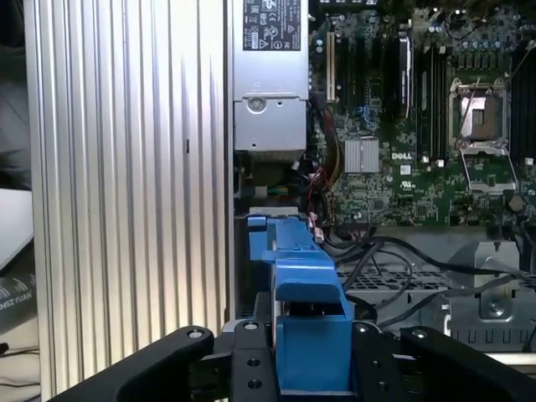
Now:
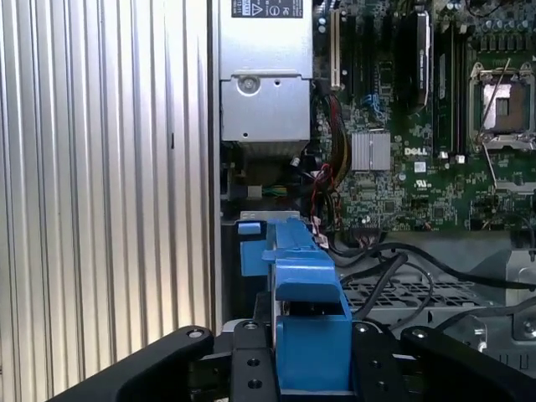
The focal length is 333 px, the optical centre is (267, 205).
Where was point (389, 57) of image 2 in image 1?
[378, 73]
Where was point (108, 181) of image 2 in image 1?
[131, 181]
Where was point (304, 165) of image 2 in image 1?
[303, 168]
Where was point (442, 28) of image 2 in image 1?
[424, 49]
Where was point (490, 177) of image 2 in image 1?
[466, 178]
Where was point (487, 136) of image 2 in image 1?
[464, 143]
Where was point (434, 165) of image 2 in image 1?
[417, 168]
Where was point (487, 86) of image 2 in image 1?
[465, 99]
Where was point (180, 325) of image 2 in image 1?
[193, 309]
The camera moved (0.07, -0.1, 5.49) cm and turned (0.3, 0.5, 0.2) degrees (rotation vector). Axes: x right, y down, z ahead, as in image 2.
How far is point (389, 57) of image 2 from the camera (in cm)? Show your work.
Match in image 1: (378, 73)
Lens distortion: small
Corrected for the turn = (378, 73) rotated by (-0.3, -0.5, -0.2) degrees = (374, 75)
Parallax in y = 75 - 57 = 18 px
Pixels from centre = 75 - 205 = -130 px
Depth = (focal length × move down - pixels from centre × move ahead) / parallax = (333 × (-0.1) - (-130) × 5.49) / 18 = (-33.3 - (-713.7)) / 18 = 680.4 / 18 = 37.8 cm
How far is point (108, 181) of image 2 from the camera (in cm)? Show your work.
Match in image 1: (131, 181)
Lens distortion: small
Corrected for the turn = (131, 181) rotated by (-0.3, -0.5, -0.2) degrees = (128, 183)
Parallax in x = 128 - 108 = 20 px
Pixels from centre = 128 - 267 = -139 px
Depth = (focal length × move right - pixels from centre × move ahead) / parallax = (333 × 0.07 - (-139) × 5.49) / 20 = (23.31 - (-763.11)) / 20 = 786.42 / 20 = 39.3 cm
